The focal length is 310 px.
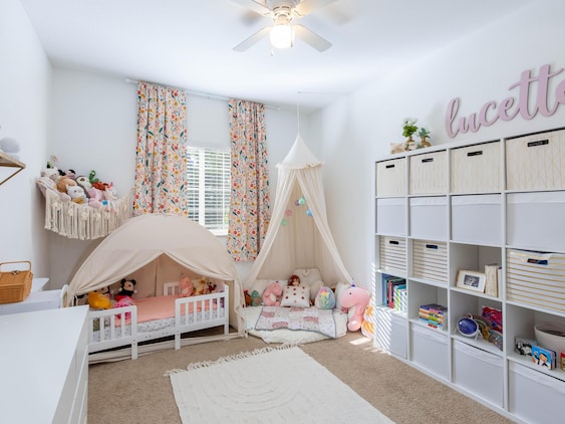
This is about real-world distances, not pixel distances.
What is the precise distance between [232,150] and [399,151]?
218cm

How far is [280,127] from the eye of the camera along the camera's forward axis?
4.61 meters

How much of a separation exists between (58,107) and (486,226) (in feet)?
13.8

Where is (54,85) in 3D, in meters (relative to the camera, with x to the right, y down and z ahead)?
(-2.45, -1.35, 3.20)

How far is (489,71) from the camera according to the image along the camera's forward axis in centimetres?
254

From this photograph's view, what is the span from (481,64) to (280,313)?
3.19 metres

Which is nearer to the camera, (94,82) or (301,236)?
(94,82)

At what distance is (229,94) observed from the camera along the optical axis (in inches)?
159

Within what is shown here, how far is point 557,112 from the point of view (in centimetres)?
216

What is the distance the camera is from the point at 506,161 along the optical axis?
2.13 m

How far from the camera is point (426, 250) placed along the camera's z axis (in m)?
2.70

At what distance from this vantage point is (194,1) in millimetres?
2195

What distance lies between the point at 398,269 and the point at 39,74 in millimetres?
3771

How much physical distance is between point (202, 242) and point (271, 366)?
4.44ft

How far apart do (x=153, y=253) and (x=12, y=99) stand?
1.55 metres

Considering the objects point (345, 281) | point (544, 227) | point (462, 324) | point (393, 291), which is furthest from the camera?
point (345, 281)

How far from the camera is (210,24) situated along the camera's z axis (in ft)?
8.12

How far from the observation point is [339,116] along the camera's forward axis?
425 cm

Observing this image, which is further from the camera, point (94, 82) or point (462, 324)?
point (94, 82)

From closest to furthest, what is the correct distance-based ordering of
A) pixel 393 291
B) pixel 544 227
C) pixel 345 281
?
1. pixel 544 227
2. pixel 393 291
3. pixel 345 281

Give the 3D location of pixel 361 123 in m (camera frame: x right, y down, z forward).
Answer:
(0.99, -1.11, 3.87)

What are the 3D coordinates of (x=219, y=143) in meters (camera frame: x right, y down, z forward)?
(-0.87, -0.94, 4.13)

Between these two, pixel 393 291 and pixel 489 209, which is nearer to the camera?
pixel 489 209
